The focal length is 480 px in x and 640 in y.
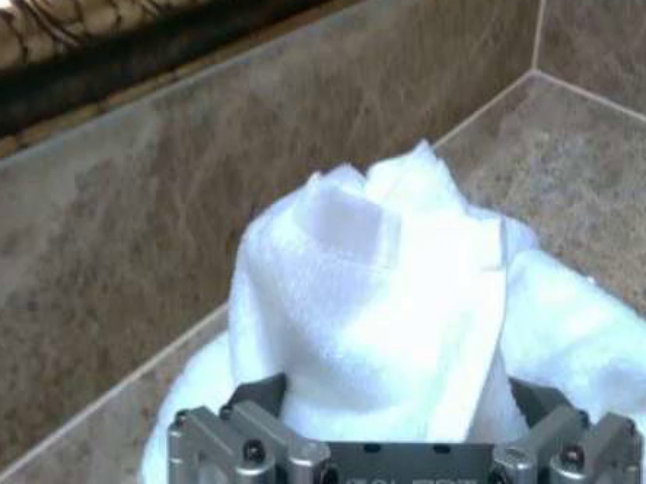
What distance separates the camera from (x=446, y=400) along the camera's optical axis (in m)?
0.162

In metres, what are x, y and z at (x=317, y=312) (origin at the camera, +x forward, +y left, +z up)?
(0.178, 0.002, -0.020)

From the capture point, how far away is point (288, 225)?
0.181 meters

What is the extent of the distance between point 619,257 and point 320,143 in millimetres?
223

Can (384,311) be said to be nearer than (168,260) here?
Yes

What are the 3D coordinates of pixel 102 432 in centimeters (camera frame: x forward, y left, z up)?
(27.1, 11.8, -7.7)

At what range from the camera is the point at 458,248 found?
0.179 metres

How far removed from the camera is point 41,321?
248 mm

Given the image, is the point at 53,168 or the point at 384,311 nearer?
the point at 384,311

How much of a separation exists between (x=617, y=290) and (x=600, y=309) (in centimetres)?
16.0

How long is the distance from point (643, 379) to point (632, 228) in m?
0.223

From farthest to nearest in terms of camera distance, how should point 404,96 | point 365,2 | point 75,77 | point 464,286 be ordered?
point 404,96
point 365,2
point 75,77
point 464,286

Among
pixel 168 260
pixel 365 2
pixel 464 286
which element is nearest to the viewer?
pixel 464 286

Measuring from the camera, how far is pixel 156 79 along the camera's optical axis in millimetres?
248

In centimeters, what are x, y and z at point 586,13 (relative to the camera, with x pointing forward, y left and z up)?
(43.4, -25.8, 16.7)

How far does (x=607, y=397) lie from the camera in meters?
0.164

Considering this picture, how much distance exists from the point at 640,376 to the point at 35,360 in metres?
0.273

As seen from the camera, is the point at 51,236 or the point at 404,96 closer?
the point at 51,236

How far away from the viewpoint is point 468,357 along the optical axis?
0.535ft

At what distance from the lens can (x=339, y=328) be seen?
0.581ft

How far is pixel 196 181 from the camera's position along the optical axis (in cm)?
27.7

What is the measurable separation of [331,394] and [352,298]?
28 mm

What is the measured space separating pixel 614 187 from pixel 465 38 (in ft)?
0.514
